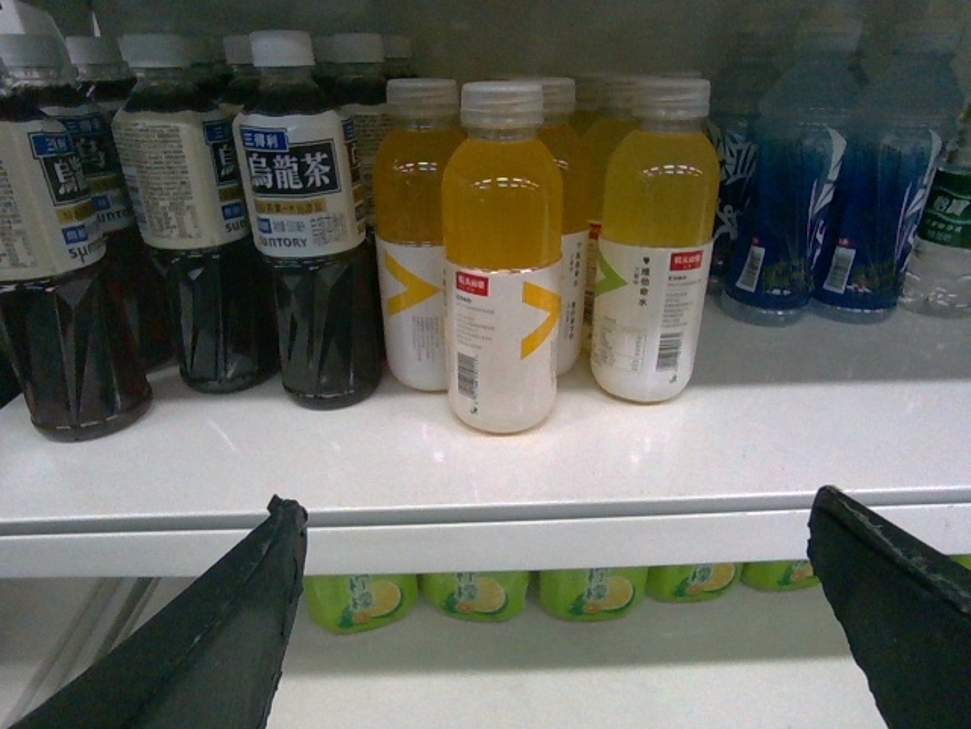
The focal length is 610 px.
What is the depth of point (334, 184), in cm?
31.6
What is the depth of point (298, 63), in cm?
29.8
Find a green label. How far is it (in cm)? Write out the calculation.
Pixel: (945, 220)
Opposite edges: (944, 170), (944, 245)
Apparent size = 245 − 170 = 75 px
Physical size ≈ 5.7 cm
Depth = focal length × physical size ÷ apparent size = 610 × 5.7 ÷ 75 = 46.4 cm
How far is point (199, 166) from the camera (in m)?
0.326
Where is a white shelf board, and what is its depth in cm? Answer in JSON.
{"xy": [709, 474], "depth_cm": 32.1}
